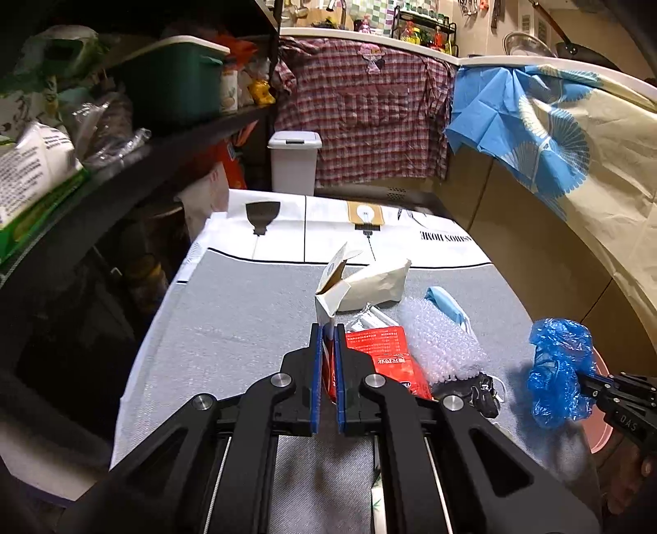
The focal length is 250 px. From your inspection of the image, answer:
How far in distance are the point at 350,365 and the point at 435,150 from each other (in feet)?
3.94

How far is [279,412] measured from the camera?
6.5 centimetres

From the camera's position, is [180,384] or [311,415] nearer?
[311,415]

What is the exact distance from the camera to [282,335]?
23.3 cm

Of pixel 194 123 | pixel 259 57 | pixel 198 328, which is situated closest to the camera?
pixel 198 328

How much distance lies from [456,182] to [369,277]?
959 mm

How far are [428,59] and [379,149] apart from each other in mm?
509

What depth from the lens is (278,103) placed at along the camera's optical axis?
88.6cm

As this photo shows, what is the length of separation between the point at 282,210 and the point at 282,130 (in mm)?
782

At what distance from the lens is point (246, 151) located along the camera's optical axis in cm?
93.1

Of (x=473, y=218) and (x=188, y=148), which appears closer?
(x=188, y=148)

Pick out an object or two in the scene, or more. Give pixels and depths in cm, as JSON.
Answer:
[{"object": "dark shelf", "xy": [136, 164], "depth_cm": 18.1}]

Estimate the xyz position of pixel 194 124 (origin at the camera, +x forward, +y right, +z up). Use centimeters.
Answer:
(35.1, -23.9, 25.4)

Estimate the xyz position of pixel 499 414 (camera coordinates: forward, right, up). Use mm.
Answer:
(172, 164, -142)

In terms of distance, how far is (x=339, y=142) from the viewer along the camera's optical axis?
101.0 cm

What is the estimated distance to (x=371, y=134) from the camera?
3.251ft

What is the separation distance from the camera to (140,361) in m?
0.17

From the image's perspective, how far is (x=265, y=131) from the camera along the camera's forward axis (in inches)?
36.86
